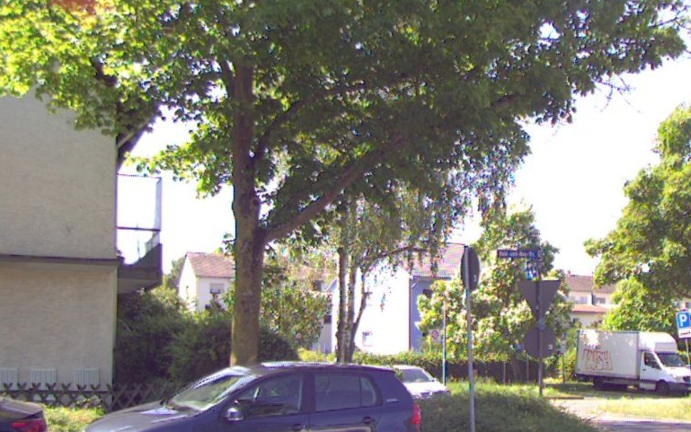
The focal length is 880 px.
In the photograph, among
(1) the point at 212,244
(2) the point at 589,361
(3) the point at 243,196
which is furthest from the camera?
(2) the point at 589,361

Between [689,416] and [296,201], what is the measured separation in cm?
1307

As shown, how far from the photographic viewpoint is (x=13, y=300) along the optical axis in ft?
58.5

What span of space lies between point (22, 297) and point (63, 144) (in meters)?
3.12

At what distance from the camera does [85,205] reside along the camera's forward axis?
18.6 meters

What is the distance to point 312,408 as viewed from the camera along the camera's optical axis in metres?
9.89

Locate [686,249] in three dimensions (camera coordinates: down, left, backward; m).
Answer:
(1.00, -10.75, -27.73)

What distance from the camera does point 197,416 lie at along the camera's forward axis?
930cm

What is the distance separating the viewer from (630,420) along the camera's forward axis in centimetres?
2056

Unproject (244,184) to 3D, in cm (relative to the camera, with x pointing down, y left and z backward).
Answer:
(-42, 148, -1328)

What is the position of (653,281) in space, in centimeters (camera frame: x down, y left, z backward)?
(220, -1072, -3046)

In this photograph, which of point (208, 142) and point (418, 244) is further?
point (418, 244)

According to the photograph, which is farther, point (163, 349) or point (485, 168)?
point (485, 168)

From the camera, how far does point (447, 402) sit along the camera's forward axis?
1415cm

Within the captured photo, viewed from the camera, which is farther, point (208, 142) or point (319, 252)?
point (319, 252)

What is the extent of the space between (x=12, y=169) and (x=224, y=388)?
10442 mm

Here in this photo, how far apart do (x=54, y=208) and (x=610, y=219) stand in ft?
59.8

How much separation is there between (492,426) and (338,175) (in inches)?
168

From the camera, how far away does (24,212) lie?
1811cm

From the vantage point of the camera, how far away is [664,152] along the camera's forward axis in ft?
91.7

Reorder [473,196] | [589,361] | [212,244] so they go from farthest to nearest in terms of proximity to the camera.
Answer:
1. [589,361]
2. [473,196]
3. [212,244]

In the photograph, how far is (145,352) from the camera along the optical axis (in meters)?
18.6

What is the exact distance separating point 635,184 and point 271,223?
17.9 metres
